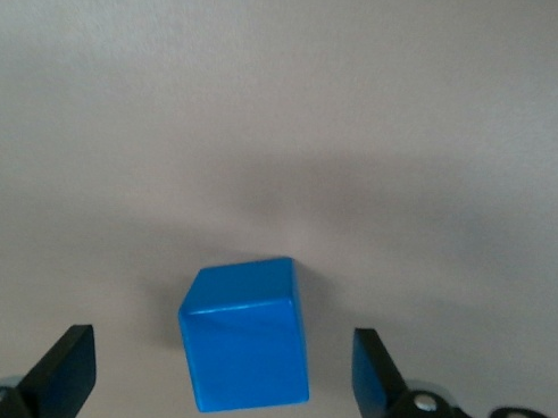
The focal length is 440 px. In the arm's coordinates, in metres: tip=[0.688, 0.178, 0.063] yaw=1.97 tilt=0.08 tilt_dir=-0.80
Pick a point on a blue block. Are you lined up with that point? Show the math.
Blue block: at (240, 319)
Spot straight below the gripper: (233, 319)
Gap right in the image ≈ 0.002 m
Gap up in the image ≈ 0.000 m
Image right, in the arm's axes = (cos(yaw), sin(yaw)) = (cos(1.97), sin(1.97)) = (-0.389, 0.921)
Image up, in the arm's axes = (-sin(yaw), cos(yaw)) = (-0.921, -0.389)
Move = gap right × image right + gap up × image up = 0.002 × (-0.389, 0.921) + 0.000 × (-0.921, -0.389) = (-0.001, 0.002) m
New position = tip + move = (0.688, 0.178) + (-0.001, 0.002) = (0.687, 0.180) m
Distance to move = √((-0.001)² + 0.002²) = 0.002 m
Lined up (within 0.02 m)? 0.002 < 0.02, so yes
